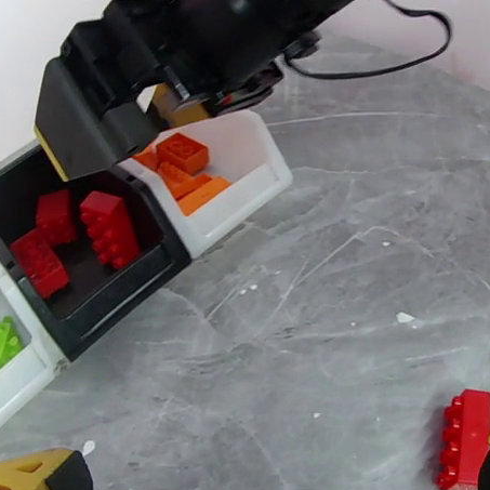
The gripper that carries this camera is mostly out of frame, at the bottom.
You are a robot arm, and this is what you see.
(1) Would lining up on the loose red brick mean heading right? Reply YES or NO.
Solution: YES.
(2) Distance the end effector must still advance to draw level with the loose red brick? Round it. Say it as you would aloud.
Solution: Four inches.
